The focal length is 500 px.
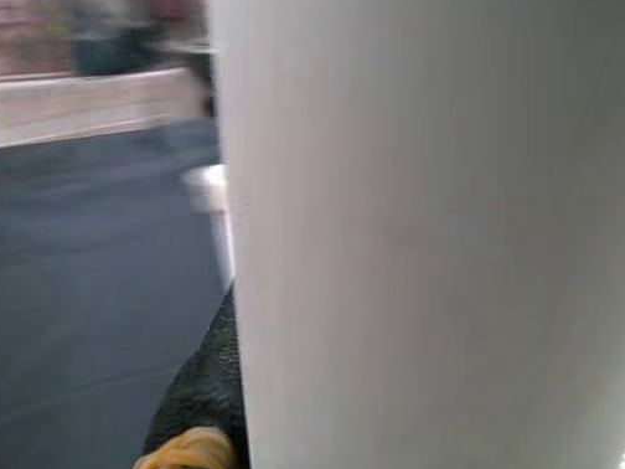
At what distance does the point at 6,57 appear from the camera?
1057mm

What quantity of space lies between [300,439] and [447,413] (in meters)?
0.02

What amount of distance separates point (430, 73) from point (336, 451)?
0.05 metres

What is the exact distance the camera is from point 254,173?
5.4cm

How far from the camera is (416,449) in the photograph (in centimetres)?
6.1

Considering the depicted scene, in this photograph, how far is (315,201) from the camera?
51 mm

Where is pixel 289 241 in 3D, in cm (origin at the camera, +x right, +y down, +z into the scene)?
(-0.2, 0.1, 5.5)

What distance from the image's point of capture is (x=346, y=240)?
51 mm

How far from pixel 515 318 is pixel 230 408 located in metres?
0.04

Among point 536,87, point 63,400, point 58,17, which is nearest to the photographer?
point 536,87

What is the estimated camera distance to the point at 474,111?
1.72 inches

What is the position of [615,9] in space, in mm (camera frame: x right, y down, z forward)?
(24, -18, 40)

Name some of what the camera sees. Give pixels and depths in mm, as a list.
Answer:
- leg (453, 242): 48 mm

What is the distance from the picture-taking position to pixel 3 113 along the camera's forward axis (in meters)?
1.06

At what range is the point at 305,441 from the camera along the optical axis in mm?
66

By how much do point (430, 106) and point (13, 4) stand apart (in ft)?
4.04

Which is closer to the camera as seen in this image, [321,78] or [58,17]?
[321,78]

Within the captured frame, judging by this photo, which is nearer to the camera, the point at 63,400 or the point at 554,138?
the point at 554,138
